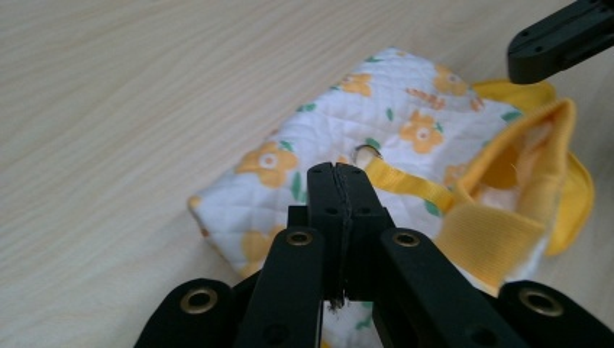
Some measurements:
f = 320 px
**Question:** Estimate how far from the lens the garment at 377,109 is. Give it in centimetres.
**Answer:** Approx. 19.9cm.

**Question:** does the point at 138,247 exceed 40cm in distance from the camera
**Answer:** No.

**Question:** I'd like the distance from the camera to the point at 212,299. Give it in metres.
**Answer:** Approx. 0.059m.

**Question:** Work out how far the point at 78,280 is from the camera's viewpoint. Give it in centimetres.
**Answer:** Approx. 15.0cm.

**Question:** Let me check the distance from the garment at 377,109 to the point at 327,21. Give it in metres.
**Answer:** Approx. 0.131m.

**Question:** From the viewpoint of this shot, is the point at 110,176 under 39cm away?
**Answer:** Yes.

